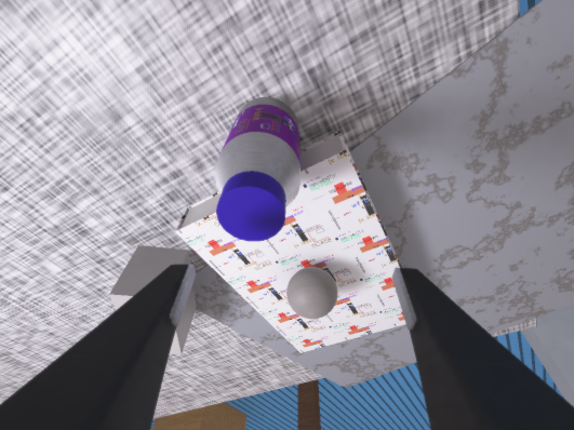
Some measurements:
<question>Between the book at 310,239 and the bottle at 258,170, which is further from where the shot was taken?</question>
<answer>The book, it's more distant.</answer>
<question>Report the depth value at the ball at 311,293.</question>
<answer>Roughly 213 mm.</answer>
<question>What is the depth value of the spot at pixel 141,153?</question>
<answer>It's about 224 mm away.</answer>
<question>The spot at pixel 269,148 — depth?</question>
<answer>142 mm or so.</answer>
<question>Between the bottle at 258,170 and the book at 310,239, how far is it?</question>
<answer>I get 103 mm.</answer>
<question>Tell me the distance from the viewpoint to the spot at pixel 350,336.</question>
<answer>The camera is 304 mm from the spot at pixel 350,336.</answer>
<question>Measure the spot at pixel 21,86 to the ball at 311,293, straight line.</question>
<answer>Looks like 230 mm.</answer>
